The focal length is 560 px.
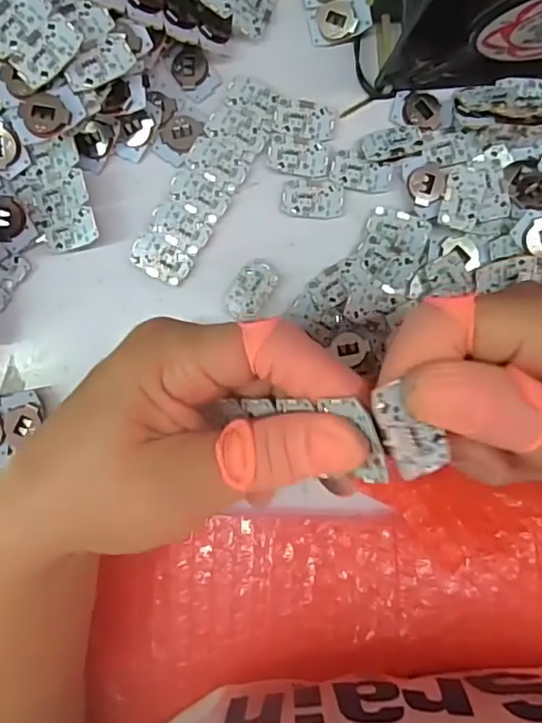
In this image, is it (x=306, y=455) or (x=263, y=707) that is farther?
(x=263, y=707)

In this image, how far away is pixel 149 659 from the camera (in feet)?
0.901

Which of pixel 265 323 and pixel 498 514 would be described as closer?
pixel 265 323

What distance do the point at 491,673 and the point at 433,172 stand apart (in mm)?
221

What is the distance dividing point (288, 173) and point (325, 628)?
0.703ft

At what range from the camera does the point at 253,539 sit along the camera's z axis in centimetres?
26.9

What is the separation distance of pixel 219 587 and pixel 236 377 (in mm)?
138

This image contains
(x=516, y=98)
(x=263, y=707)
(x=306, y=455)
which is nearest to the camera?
(x=306, y=455)

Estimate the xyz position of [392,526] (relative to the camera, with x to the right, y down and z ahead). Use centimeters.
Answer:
(5.6, 7.6, 26.8)

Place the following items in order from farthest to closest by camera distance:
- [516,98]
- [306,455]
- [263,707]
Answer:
[516,98] > [263,707] > [306,455]

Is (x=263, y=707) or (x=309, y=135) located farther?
(x=309, y=135)

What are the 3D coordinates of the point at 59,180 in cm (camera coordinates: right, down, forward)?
(-10.1, -8.6, 25.4)

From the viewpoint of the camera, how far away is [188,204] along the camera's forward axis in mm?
266

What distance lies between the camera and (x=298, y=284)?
0.898 ft

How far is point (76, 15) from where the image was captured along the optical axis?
0.221 meters

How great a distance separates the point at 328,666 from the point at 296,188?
0.733 ft

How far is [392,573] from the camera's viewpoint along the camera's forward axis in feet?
0.880

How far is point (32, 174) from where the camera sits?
257 millimetres

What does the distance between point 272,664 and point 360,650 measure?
0.133ft

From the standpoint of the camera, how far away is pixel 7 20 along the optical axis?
0.212 m

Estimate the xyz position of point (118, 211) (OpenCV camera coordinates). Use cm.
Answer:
(-7.7, -7.6, 27.0)

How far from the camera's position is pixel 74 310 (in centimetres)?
27.3

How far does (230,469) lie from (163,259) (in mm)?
135
